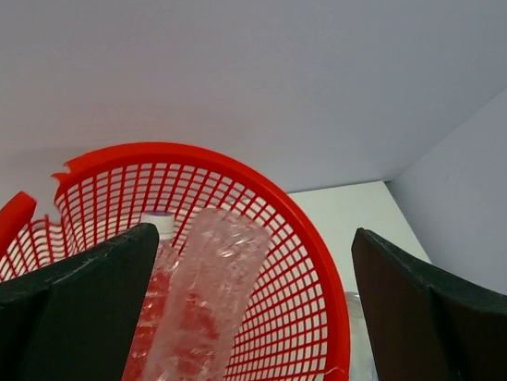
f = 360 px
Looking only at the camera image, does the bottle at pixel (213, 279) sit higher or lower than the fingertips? lower
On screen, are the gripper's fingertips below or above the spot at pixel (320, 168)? below
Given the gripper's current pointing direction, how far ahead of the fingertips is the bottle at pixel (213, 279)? approximately 65 mm
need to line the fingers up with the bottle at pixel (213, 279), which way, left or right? left
